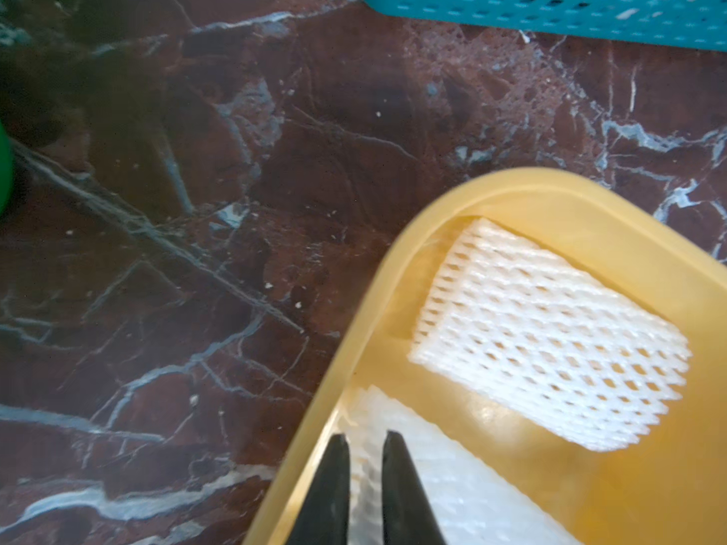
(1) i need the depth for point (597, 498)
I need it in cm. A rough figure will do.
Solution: 16
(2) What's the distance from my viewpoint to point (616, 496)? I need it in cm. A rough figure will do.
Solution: 15
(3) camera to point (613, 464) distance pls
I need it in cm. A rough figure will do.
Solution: 16
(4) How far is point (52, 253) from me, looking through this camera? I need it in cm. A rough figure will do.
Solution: 14
